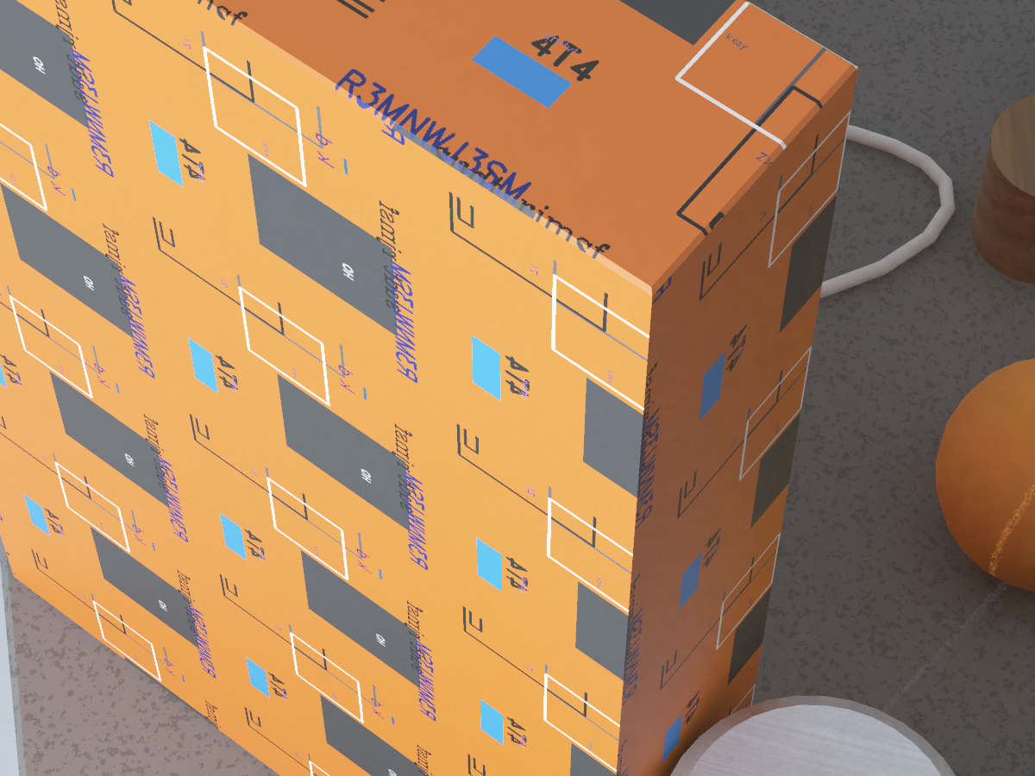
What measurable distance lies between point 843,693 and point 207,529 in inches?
7.56

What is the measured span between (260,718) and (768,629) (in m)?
0.135

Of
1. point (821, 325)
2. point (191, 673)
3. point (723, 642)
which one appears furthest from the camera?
point (821, 325)

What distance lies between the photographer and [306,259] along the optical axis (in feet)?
1.627

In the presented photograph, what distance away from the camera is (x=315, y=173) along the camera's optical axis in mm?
470

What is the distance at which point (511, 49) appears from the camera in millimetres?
448

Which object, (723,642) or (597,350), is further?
(723,642)

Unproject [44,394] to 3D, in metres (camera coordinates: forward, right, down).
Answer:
(0.636, -0.103, 0.001)

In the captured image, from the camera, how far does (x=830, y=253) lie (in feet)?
2.657

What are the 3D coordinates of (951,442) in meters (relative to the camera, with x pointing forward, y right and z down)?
(0.733, 0.109, 0.014)

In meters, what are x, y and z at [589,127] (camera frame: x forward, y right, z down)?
(0.440, 0.011, -0.039)

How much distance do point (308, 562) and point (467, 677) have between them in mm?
42

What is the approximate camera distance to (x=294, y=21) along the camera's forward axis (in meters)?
0.451

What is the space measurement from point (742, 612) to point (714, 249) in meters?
0.164

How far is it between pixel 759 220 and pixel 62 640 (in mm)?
349

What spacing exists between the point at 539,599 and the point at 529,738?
0.213 feet

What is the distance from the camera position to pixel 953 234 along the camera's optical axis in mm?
813

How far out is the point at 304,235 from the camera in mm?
490

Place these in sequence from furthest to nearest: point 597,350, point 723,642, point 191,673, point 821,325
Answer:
point 821,325 > point 191,673 > point 723,642 > point 597,350

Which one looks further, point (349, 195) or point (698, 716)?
point (698, 716)

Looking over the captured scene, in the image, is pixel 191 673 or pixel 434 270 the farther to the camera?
pixel 191 673

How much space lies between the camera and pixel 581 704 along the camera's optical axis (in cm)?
56.0

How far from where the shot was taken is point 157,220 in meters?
0.526
